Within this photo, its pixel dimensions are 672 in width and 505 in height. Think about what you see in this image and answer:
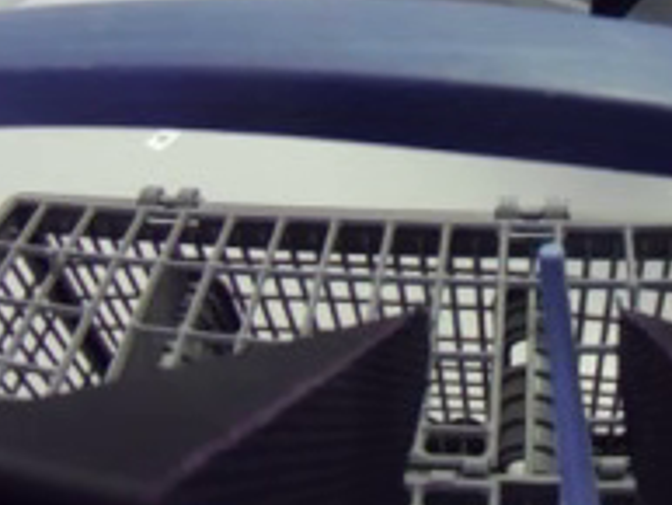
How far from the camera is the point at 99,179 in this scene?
42.6 cm

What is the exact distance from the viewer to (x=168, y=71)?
83 millimetres

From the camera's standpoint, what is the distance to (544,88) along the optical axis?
0.074m

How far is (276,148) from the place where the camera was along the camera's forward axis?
0.423 metres

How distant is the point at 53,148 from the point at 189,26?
1.312 ft

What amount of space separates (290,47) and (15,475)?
0.053 metres

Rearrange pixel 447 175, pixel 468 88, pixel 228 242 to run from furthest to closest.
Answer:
pixel 447 175 → pixel 228 242 → pixel 468 88

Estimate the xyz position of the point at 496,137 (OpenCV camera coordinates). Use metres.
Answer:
(0.016, -0.012, 0.078)

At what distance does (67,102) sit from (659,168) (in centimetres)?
6.7

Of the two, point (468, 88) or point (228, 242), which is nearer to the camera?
point (468, 88)

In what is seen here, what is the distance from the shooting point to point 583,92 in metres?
0.073

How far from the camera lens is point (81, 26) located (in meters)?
0.091

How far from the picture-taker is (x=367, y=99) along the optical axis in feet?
0.259

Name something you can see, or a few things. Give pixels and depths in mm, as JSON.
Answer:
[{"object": "upright blue stick", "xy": [572, 468], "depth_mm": 121}]

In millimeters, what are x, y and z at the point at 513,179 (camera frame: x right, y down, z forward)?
(87, -35, 378)

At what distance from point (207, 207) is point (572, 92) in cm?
15.3

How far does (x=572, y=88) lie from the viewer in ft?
0.240
